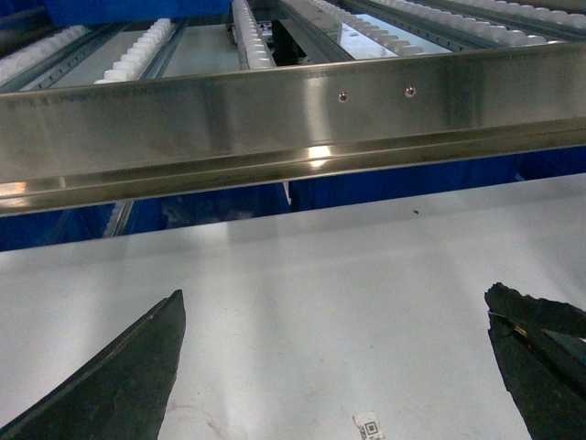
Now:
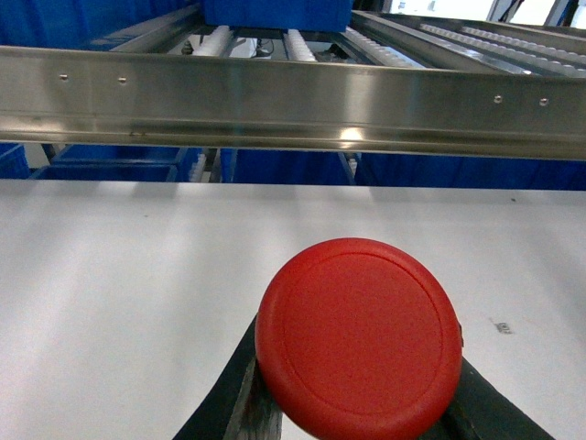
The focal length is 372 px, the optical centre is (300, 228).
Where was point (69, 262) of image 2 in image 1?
out of view
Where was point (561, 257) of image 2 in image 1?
[561, 243]
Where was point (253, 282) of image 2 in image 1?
[190, 337]
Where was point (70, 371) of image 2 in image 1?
out of view
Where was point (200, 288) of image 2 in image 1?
hidden
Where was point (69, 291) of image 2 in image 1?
out of view
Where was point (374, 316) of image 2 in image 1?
moved
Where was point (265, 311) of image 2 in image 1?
on the gripper
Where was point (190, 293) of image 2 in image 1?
hidden
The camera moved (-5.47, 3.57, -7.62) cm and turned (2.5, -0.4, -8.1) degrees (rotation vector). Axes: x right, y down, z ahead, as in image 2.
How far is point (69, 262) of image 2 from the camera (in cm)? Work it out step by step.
Match in image 1: out of view, so can't triangulate
Depth ≈ 39.2 cm
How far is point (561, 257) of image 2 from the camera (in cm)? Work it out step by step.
Match in image 1: (561, 243)
Lens distortion: small
Corrected for the turn = (561, 243) rotated by (-2.5, 0.4, 8.1) degrees = (560, 297)
Disparity in y = 297 - 257 = 40 px
Pixels from centre = 297 - 228 = 69 px
Depth = (focal length · move down - pixels from centre · move ahead) / disparity = (372 · 3.57 - 69 · (-7.62)) / 40 = (1328.04 - (-525.78)) / 40 = 1853.82 / 40 = 46.3 cm
